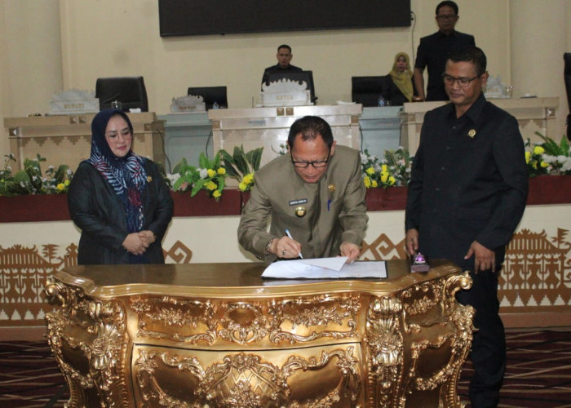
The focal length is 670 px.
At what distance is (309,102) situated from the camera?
21.7ft

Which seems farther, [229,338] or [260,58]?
[260,58]

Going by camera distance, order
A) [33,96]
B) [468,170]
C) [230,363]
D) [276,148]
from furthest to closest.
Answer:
[33,96] → [276,148] → [468,170] → [230,363]

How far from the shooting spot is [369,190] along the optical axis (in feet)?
13.3

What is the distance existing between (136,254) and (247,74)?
7.11 m

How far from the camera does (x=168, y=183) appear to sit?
4.23m

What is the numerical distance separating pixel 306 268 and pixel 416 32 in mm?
8013

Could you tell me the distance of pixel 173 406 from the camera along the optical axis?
2107 millimetres

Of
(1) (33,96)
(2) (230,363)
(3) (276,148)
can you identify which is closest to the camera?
(2) (230,363)

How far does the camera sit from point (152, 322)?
2.14 m

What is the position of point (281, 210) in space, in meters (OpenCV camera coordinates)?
(-0.02, 0.03, 2.62)

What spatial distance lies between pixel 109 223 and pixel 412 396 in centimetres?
157

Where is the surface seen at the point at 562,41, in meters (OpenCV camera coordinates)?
(3.41, -2.00, 8.23)

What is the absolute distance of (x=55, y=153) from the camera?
22.4 feet

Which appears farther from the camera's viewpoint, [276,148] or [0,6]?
[0,6]

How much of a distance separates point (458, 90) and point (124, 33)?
26.8 feet

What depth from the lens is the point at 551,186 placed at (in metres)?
3.97

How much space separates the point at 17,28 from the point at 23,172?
16.9 ft

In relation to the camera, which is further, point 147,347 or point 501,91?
point 501,91

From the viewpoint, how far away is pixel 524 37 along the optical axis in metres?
8.34

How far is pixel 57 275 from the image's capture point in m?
2.37

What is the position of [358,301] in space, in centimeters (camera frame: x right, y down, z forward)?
(22, 30, 205)

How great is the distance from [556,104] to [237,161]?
3.58 m
